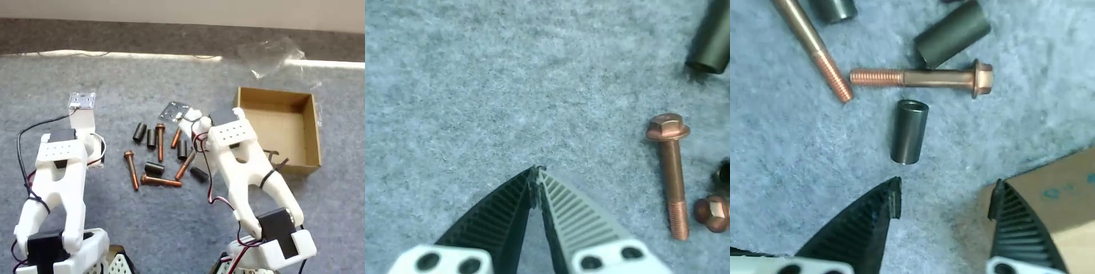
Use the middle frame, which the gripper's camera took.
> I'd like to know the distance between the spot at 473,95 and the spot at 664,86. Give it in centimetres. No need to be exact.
10
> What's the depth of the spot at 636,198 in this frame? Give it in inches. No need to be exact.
6
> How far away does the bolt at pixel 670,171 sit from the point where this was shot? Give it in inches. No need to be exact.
5
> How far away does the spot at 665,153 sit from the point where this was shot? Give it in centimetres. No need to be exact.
14
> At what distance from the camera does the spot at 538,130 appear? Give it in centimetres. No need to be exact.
15
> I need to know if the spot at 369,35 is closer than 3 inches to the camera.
no
